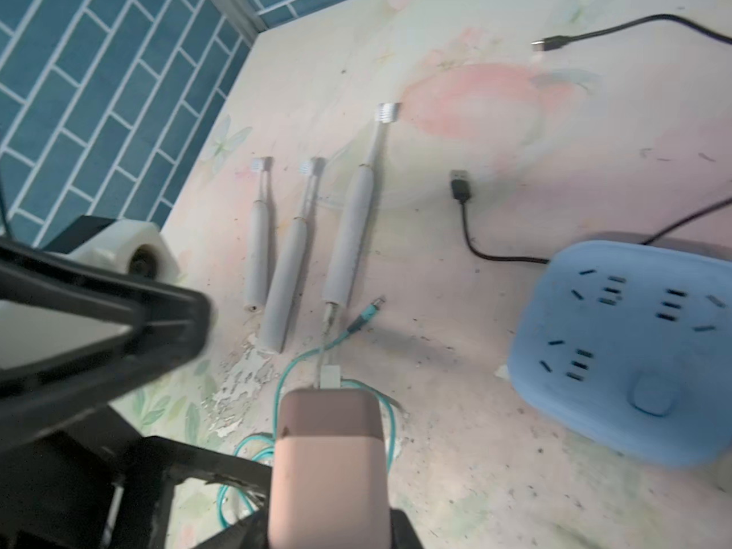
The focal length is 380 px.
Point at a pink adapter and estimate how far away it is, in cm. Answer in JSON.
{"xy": [328, 457], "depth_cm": 8.1}
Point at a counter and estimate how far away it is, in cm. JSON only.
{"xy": [538, 516], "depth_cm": 21.4}
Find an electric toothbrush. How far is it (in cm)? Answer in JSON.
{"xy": [348, 237], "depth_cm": 35.9}
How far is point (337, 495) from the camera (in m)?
0.076
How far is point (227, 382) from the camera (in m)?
0.404
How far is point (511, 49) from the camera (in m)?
0.342
